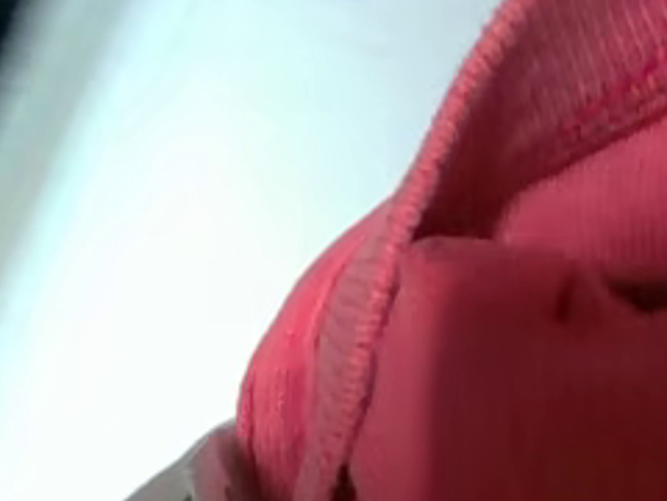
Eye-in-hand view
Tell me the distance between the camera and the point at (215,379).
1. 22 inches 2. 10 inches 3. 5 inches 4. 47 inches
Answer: 2. 10 inches
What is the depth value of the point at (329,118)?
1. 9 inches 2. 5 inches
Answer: 1. 9 inches
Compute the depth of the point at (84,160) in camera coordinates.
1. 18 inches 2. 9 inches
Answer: 2. 9 inches
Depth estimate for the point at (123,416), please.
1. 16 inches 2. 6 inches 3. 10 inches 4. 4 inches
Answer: 3. 10 inches
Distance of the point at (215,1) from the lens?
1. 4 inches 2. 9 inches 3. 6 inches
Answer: 2. 9 inches
